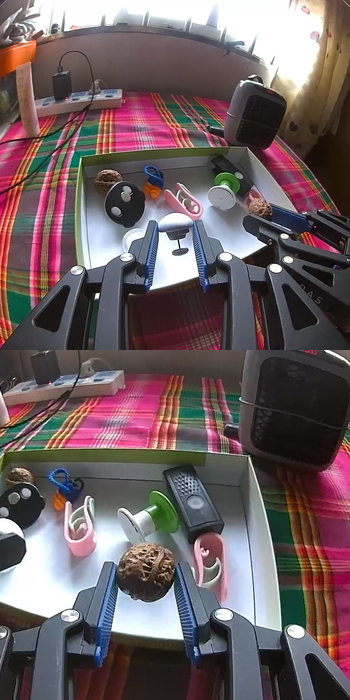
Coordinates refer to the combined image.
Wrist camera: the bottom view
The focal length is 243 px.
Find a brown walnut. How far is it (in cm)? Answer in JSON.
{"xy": [145, 570], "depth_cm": 10.7}
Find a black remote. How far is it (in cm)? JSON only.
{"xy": [191, 500], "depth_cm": 17.2}
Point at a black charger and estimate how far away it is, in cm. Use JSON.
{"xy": [44, 362], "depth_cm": 37.2}
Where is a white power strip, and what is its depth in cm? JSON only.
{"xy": [66, 387], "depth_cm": 37.9}
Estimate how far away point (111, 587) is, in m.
0.098
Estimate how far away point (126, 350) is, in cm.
48.2
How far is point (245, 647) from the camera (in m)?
0.060
